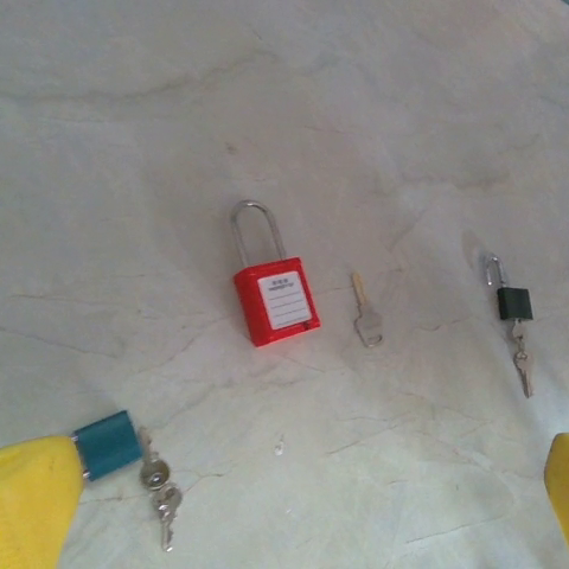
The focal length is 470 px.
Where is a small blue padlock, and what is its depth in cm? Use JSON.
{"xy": [103, 442], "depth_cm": 21.2}
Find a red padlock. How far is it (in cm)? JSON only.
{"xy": [275, 301], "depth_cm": 26.7}
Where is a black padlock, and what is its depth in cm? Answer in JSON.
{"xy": [513, 304], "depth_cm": 40.3}
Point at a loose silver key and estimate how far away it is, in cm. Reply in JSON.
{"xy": [366, 321], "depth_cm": 32.4}
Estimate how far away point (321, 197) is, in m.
0.330
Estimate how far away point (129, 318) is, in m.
0.242
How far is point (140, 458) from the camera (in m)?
0.228
